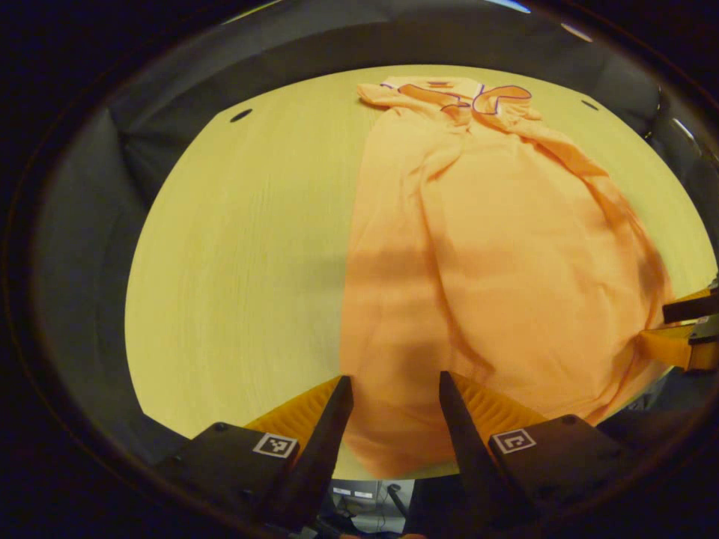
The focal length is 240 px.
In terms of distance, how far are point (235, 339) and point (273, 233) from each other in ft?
0.37

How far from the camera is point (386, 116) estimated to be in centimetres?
24.7

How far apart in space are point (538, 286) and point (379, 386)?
14.3cm

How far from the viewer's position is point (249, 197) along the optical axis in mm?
244

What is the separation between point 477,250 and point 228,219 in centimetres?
25.4

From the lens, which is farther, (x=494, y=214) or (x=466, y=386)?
(x=494, y=214)

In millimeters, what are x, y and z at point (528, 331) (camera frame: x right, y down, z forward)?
(118, 50, 133)

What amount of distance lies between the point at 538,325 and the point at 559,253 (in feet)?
0.23

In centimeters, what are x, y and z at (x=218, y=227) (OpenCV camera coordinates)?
(-16.4, -5.5, 23.7)

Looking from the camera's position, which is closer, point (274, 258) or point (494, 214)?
point (494, 214)

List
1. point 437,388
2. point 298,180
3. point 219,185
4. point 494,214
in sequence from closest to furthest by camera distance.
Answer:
point 437,388 < point 494,214 < point 298,180 < point 219,185

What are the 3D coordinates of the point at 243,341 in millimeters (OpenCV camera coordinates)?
(-101, 68, 179)

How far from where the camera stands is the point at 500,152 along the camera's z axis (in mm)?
186

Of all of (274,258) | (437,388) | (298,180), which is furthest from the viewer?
(298,180)

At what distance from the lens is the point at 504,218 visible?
163 millimetres

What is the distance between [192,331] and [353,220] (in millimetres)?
205

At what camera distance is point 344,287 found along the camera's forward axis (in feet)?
0.58

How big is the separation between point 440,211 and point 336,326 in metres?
0.13

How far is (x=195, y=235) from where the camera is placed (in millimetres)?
244

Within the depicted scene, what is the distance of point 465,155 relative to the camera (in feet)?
0.63

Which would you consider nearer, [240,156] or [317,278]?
[317,278]

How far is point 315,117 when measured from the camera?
11.87 inches

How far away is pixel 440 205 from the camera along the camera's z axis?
179 mm
